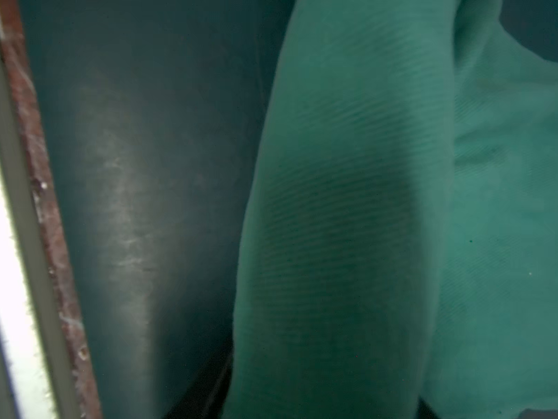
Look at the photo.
How far is the spot at pixel (130, 377) from me, looking through this camera, in cm? A rough figure will do. Reply in plain English. Answer: Approximately 10 cm.
How much distance separates the camera from the spot at pixel (211, 294), in cm? A rough figure will do. Reply in plain English. Answer: Depth: 10 cm.
Is the spot at pixel (192, 156) in front of the spot at pixel (509, 386), as seen from the camera? Return a boolean. Answer: True
